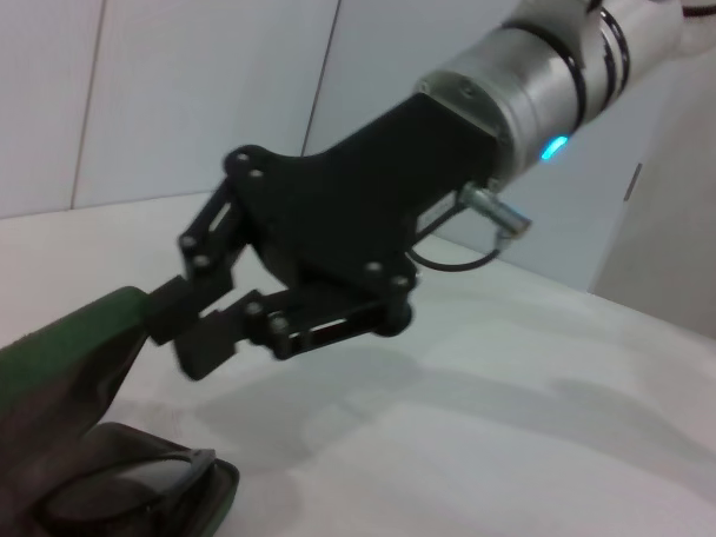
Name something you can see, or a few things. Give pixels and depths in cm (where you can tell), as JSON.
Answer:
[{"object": "glasses", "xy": [113, 491]}, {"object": "lid", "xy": [65, 350], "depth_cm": 22.6}]

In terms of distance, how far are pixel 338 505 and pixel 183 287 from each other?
12.8cm

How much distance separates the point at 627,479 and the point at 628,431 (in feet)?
0.24

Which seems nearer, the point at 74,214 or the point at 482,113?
the point at 482,113

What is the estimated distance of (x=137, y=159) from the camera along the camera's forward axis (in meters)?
0.63

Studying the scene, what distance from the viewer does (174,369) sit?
1.295 ft

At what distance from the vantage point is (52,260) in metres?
0.48

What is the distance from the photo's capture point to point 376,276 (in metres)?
0.25

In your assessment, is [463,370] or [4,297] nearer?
[4,297]

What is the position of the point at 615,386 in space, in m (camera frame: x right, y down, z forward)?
(0.199, 0.092, 0.561)

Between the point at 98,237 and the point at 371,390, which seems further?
the point at 98,237

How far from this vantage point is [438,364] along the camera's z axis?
19.86 inches

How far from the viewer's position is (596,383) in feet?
1.83

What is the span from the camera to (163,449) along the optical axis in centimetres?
29.7

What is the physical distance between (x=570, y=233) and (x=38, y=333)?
687 millimetres

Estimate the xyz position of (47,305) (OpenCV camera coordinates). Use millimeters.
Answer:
(-182, 22, 422)

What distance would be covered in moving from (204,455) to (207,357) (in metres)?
0.05

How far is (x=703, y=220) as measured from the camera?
5.309ft
